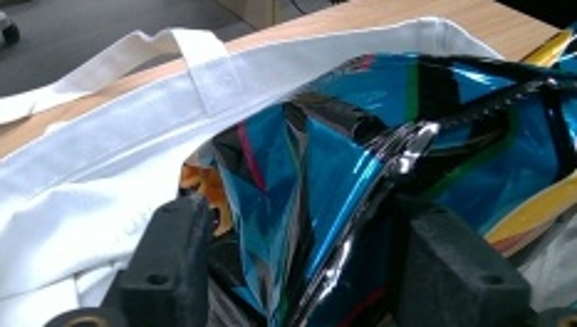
For the spot at pixel [437, 167] and the spot at pixel [157, 8], whose distance to the camera is larger?
=> The spot at pixel [157, 8].
How far does the spot at pixel [28, 320] lie from the point of view of this shot?
=> 0.246 m.
Which is closer to the camera if you compare the spot at pixel [234, 283] and the spot at pixel [513, 147]?
=> The spot at pixel [513, 147].
What is the depth separation between the spot at pixel [288, 211] and the spot at pixel [231, 239], the farther of the two?
=> 0.045 m.
I need the actual distance from the spot at pixel [437, 167] to the spot at pixel [157, 8], not the on-screen one.
=> 1.921 m.
If you measured straight from the spot at pixel [513, 147] to the spot at pixel [231, 239] with a ruler, what would you get?
=> 0.071 m.
Between the spot at pixel [28, 320] and the spot at pixel [288, 211], how far is it?
=> 0.211 m.
